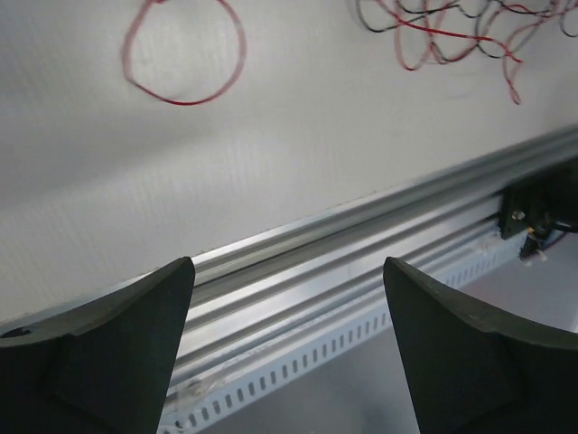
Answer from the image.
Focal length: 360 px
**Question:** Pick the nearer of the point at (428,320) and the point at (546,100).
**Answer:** Going with the point at (428,320).

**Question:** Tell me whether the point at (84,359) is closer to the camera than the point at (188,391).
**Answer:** Yes.

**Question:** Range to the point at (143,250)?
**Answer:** It's about 223 millimetres away.

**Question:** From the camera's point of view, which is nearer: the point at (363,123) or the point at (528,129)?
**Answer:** It's the point at (363,123).

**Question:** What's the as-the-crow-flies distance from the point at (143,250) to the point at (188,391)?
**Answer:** Straight line: 135 millimetres.

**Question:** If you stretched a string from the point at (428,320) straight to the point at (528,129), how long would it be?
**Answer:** Roughly 382 millimetres in a straight line.

